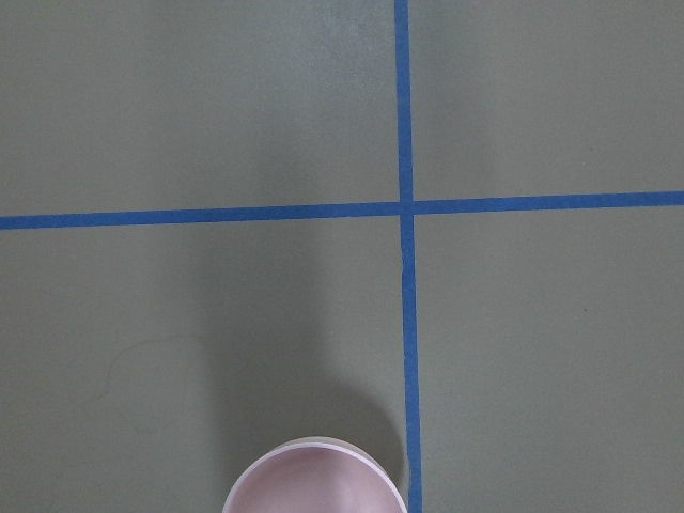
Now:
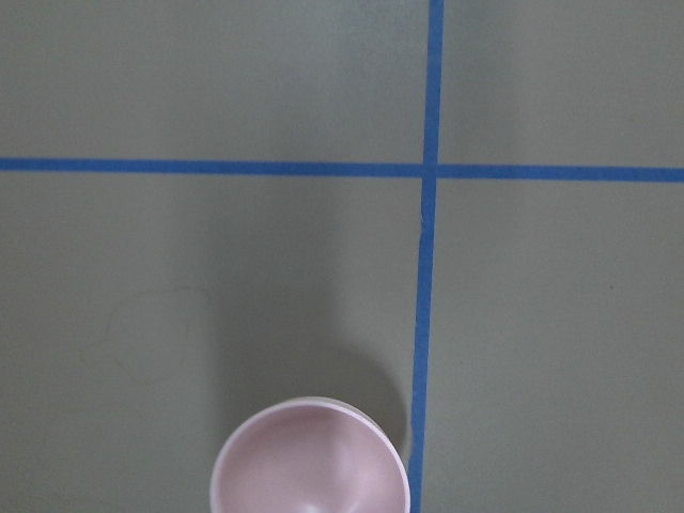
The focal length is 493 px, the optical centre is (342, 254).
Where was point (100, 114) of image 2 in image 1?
[83, 173]
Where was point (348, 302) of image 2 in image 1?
[338, 340]
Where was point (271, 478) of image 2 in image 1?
out of view
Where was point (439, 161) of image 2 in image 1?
[415, 199]
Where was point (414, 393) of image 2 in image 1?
[408, 425]
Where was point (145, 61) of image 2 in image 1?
[125, 119]
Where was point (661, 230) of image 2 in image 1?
[630, 250]
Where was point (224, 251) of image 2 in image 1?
[213, 299]
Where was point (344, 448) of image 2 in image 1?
[344, 485]
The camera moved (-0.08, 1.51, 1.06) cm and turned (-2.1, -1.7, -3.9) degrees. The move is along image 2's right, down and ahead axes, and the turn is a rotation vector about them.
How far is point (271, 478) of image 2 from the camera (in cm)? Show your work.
In image 1: out of view, so can't triangulate
Depth by eye ≈ 34.8 cm
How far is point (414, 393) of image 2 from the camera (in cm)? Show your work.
In image 1: (408, 425)
Lens distortion: small
Without the rotation = (408, 425) rotated by (2.1, 1.7, 3.9) degrees = (411, 410)
Disparity in y = 410 − 393 = 17 px
Pixels from centre = 410 − 254 = 156 px
Depth = (focal length × move down − pixels from centre × move ahead) ÷ disparity = (493 × 1.51 − 156 × 1.06) ÷ 17 = (744.43 − 165.36) ÷ 17 = 579.07 ÷ 17 = 34.1 cm
